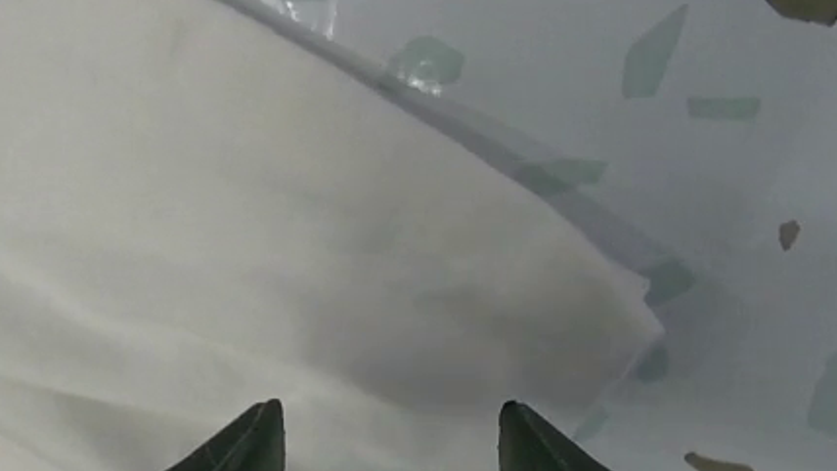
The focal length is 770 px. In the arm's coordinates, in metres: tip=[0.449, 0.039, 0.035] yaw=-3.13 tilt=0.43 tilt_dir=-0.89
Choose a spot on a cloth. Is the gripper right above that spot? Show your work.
Cloth: pixel (79, 217)
Where the gripper would land: (417, 362)
Offset right in the image ≈ -0.079 m
Offset up in the image ≈ 0.024 m
Image right, in the arm's axes = (cos(yaw), sin(yaw)) = (cos(-3.13), sin(-3.13)) = (-1.000, -0.012)
Image up, in the arm's axes = (-sin(yaw), cos(yaw)) = (0.012, -1.000)
Move = offset right × image right + offset up × image up = -0.079 × (-1.000, -0.012) + 0.024 × (0.012, -1.000) = (0.079, -0.023) m
Target = tip + move = (0.449, 0.039) + (0.079, -0.023) = (0.528, 0.016) m
Distance to move = √(0.079² + (-0.023)²) = 0.082 m
Lined up (within 0.02 m)? 0.082 ≥ 0.02, so no
